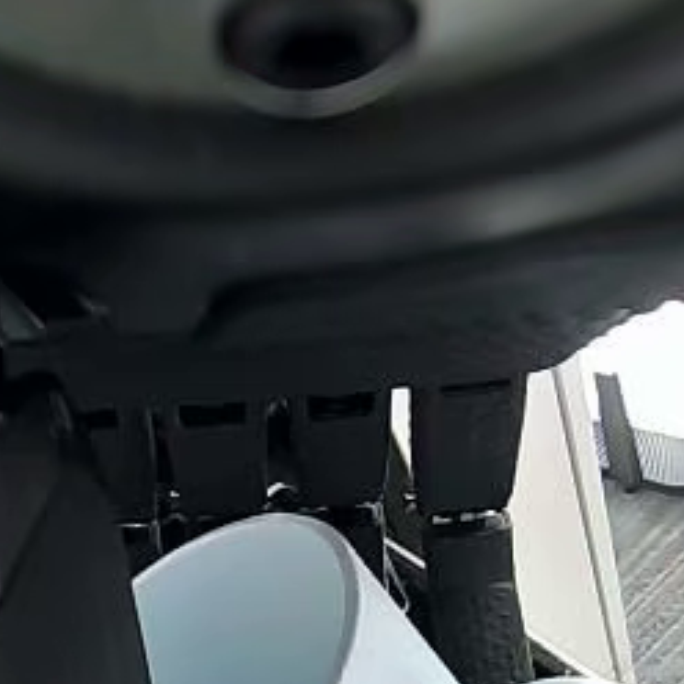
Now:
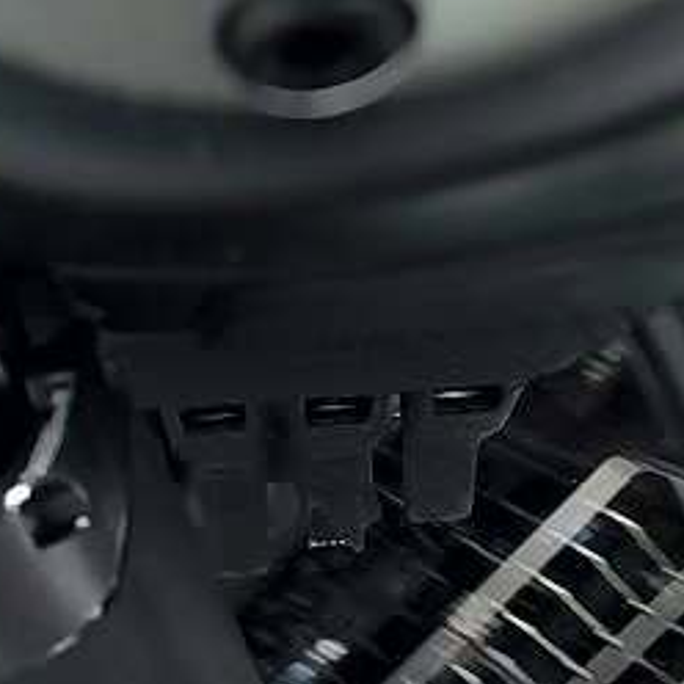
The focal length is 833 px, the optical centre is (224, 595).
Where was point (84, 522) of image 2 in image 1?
moved
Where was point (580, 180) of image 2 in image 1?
on the gripper
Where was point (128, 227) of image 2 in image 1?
on the gripper
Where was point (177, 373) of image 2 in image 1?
on the gripper
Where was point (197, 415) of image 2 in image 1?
on the gripper
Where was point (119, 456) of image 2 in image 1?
on the gripper
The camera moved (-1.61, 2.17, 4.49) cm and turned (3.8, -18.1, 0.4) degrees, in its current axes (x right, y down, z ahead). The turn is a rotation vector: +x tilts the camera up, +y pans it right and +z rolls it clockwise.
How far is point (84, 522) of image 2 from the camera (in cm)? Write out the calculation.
Match in image 1: it moved, so can't triangulate
Estimated depth ≈ 6.0 cm
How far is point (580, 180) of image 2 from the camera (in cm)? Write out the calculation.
Match in image 1: it moves with the camera, so can't triangulate
Estimated depth ≈ 4.7 cm
